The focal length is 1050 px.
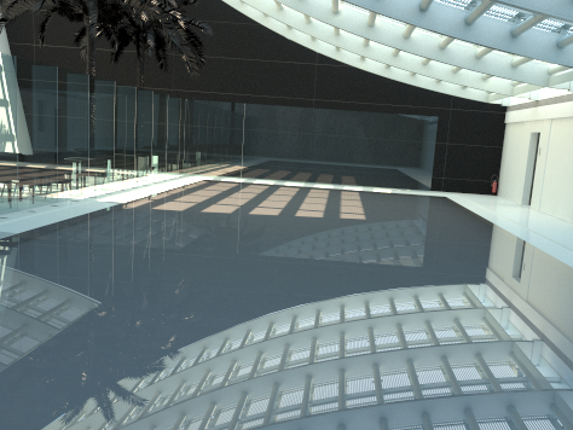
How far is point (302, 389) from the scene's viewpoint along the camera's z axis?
7402 mm

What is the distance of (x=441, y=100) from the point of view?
41.7m

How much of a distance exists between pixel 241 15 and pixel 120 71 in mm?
4963

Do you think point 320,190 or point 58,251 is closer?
point 58,251

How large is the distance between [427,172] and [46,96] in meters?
21.1

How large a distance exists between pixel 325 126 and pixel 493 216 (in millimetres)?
12928

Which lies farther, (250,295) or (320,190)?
(320,190)

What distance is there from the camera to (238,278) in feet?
43.1

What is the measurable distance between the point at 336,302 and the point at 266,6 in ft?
81.0

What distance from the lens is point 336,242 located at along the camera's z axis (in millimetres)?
18786

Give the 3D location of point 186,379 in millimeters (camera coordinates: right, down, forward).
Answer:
(-711, 1143, 7470)

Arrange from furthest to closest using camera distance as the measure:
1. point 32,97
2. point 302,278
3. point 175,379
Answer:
point 32,97
point 302,278
point 175,379

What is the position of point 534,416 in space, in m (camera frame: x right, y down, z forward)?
(1.69, 1.33, 7.06)

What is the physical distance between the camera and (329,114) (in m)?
40.7

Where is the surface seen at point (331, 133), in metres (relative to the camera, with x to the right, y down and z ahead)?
(1.66, -2.85, 40.71)

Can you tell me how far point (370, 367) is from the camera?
8.31m

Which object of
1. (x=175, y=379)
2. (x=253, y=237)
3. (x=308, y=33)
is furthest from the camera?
(x=308, y=33)

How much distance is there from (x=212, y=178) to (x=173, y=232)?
21.9 metres

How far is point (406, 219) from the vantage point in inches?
1017

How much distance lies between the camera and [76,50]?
4232cm

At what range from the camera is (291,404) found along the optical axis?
696 cm

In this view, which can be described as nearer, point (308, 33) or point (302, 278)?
point (302, 278)

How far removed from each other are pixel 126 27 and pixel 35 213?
65.6 feet
